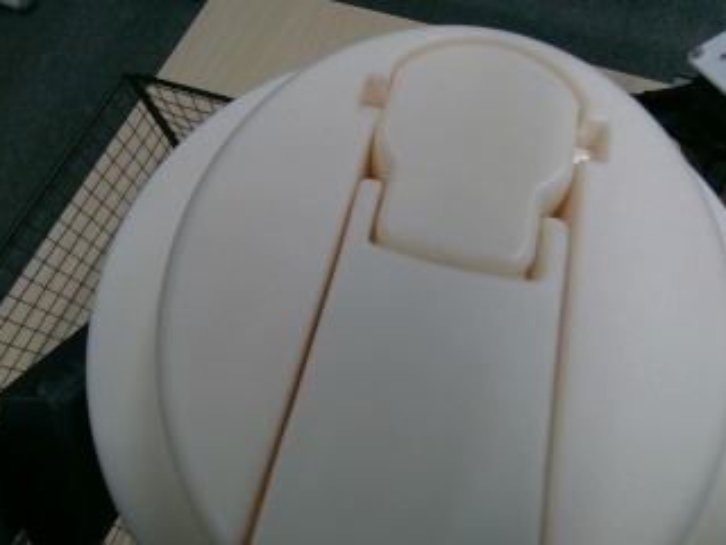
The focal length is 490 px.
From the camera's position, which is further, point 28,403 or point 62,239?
point 62,239

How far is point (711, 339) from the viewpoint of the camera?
0.060m

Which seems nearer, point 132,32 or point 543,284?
point 543,284

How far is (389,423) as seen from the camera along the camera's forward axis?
5.6cm

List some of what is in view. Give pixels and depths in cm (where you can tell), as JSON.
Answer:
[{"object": "lid", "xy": [450, 296], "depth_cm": 6.2}, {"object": "basket", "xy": [41, 248]}]

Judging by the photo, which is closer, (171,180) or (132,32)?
(171,180)

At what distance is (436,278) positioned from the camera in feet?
0.206

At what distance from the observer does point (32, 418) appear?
6.6 cm

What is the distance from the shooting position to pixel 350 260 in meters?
0.065

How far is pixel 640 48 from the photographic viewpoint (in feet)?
4.247

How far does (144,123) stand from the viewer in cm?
49.4

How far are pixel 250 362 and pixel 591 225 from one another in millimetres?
48

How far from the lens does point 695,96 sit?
342mm

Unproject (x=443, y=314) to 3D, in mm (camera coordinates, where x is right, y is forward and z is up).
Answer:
(10, 61, -5)

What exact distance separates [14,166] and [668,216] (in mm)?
1587

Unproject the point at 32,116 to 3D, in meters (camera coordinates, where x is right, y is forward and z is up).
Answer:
(-0.915, 1.355, 0.431)

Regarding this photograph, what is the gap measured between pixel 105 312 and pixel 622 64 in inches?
59.37

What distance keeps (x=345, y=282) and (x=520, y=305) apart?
0.022 m
